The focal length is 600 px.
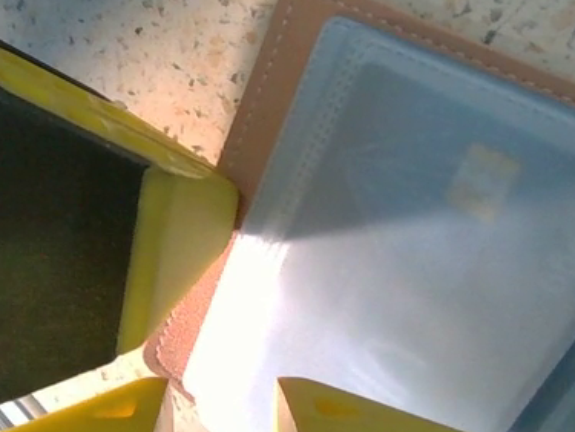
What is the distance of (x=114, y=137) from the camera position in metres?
0.099

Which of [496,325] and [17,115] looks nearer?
[17,115]

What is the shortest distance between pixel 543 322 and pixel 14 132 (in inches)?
3.32

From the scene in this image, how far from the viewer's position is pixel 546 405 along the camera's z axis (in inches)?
4.06

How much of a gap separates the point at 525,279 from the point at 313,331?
0.134 feet

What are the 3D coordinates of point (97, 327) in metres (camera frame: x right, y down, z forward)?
(-0.032, 0.019, 0.098)

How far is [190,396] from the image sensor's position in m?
0.151

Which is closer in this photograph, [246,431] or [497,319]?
[497,319]

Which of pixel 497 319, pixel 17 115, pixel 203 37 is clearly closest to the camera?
pixel 17 115

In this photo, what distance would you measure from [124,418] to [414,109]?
2.60 inches

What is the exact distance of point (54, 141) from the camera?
8.3 cm

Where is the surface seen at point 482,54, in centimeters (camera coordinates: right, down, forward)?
(3.4, -2.8, 10.8)

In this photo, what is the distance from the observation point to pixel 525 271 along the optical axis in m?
0.099

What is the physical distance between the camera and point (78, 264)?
0.092 m

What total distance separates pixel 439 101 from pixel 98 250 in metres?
0.060

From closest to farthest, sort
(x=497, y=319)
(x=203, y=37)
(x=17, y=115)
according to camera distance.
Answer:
(x=17, y=115), (x=497, y=319), (x=203, y=37)

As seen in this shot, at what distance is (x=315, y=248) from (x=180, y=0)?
0.067m

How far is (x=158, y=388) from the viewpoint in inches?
3.33

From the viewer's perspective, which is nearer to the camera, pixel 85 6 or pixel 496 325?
pixel 496 325

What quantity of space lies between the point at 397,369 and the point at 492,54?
0.192 ft

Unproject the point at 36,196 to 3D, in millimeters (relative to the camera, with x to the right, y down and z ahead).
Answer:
(-37, -3, 84)

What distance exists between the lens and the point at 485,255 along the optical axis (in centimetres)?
10.1

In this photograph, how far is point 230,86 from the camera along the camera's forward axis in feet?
0.442
